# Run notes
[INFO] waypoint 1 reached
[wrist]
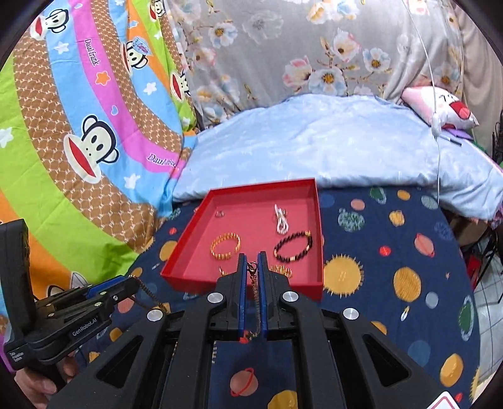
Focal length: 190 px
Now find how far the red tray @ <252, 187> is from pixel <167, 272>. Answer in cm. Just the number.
25.0
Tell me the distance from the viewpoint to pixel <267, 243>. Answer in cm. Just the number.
34.6
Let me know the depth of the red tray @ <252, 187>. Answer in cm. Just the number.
42.9
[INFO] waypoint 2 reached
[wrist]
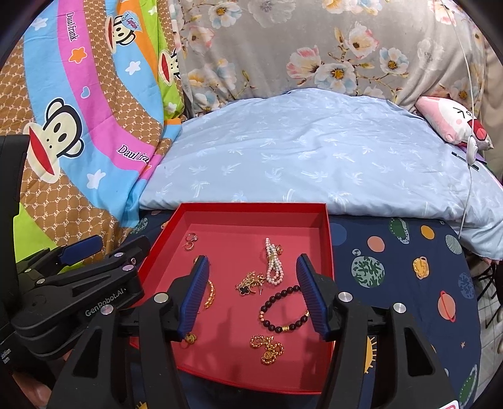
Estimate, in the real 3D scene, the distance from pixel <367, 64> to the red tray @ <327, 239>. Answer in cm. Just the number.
97.3
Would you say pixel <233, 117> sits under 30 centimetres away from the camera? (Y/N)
N.
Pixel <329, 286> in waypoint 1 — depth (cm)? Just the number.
24.7
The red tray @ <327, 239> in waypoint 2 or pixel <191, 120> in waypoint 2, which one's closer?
red tray @ <327, 239> in waypoint 2
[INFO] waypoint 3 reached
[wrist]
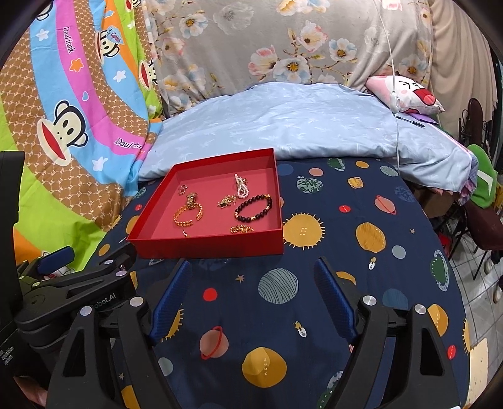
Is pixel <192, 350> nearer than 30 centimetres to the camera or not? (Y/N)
Y.
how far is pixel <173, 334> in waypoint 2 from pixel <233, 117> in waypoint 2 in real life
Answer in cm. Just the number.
82.8
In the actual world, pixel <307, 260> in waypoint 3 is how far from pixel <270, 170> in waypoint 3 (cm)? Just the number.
24.3
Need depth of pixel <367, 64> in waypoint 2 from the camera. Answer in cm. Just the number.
62.4
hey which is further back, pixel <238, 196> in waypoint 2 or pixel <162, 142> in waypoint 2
pixel <162, 142> in waypoint 2
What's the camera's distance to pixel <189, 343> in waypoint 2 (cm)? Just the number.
18.8
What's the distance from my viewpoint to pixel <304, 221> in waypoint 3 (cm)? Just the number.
30.2
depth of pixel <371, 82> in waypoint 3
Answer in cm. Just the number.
78.1
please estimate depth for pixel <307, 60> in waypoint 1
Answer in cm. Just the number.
79.7
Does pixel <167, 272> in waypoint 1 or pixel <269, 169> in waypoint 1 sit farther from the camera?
pixel <269, 169> in waypoint 1
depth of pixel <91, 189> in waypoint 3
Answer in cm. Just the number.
40.2
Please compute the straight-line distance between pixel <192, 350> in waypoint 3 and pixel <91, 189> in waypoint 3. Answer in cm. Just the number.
49.2
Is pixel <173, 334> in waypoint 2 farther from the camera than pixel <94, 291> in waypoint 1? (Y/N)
N.
